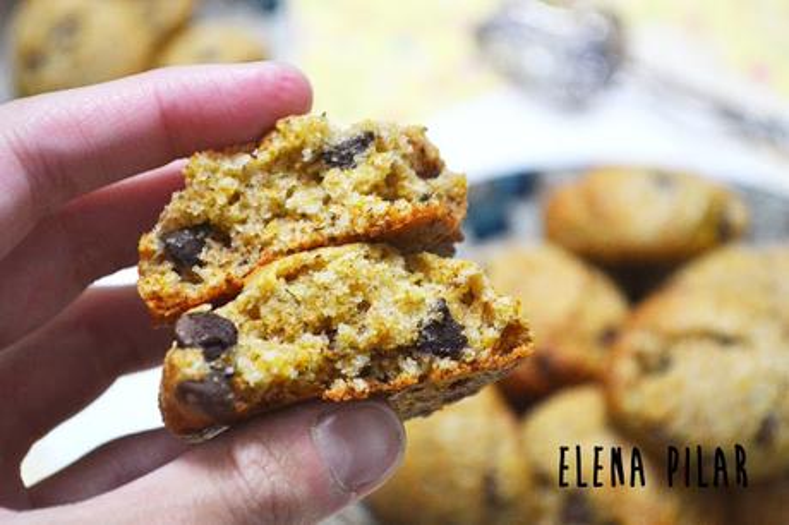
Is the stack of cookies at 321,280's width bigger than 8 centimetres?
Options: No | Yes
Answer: No
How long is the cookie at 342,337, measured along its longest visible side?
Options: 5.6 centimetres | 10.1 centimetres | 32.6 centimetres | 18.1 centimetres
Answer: 5.6 centimetres
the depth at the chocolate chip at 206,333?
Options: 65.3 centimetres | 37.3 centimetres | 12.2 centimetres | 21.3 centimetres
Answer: 21.3 centimetres
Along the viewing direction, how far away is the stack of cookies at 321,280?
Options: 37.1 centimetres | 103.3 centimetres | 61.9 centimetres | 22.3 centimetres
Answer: 22.3 centimetres
